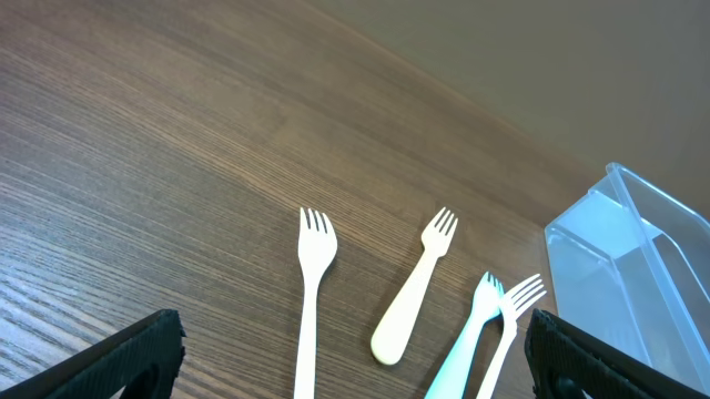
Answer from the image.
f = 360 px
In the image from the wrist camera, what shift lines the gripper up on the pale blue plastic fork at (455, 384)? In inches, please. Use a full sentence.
The planar move that aligns the end effector with the pale blue plastic fork at (455, 384) is 2.6 in right and 5.4 in down.
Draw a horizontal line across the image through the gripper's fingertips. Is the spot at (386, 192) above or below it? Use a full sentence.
In the image, the spot at (386, 192) is above the gripper's fingertips.
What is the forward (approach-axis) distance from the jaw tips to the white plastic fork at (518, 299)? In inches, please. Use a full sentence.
Along the gripper's pointing direction, the white plastic fork at (518, 299) lies ahead of the fingertips by 6.2 in.
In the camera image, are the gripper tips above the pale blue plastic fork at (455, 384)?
Yes.
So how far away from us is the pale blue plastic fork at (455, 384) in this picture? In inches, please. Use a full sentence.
From the lens, the pale blue plastic fork at (455, 384) is about 9.1 in away.
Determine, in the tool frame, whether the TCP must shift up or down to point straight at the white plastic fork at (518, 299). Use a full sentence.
For pointing at the white plastic fork at (518, 299), the required vertical shift in gripper coordinates is down.
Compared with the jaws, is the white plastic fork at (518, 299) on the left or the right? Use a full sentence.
For alignment with the white plastic fork at (518, 299), the direction of travel is right.
